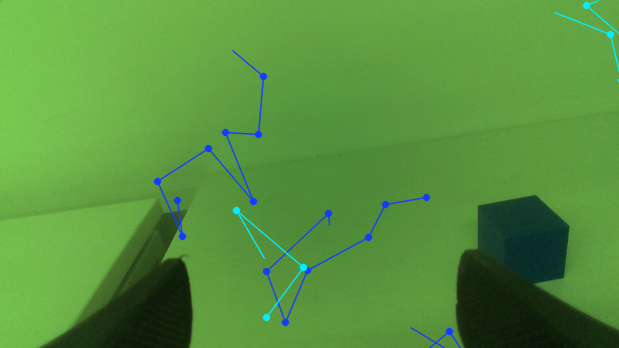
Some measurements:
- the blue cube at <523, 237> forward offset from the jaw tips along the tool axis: 190 millimeters.
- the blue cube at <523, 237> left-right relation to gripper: Right.
